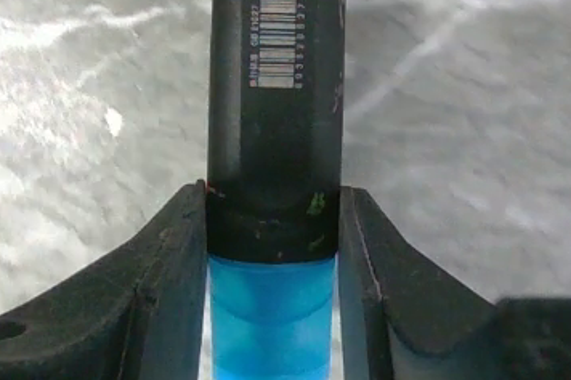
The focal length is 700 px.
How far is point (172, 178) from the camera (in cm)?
16.7
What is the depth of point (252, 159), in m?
0.13
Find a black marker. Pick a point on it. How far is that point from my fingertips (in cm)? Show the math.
Where the fingertips would meet: at (279, 201), depth: about 14.9 cm
Black marker: at (276, 64), depth: about 13.1 cm
Forward = object depth - fingertip depth = 13.1 - 14.9 = -1.8 cm
Right of the fingertips: about 0.0 cm
Down from the fingertips: about -2.8 cm
Total distance = sqrt(forward^2 + right^2 + down^2) = sqrt((-1.8)^2 + 0.0^2 + (-2.8)^2) = 3.3 cm
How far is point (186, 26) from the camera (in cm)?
15.7
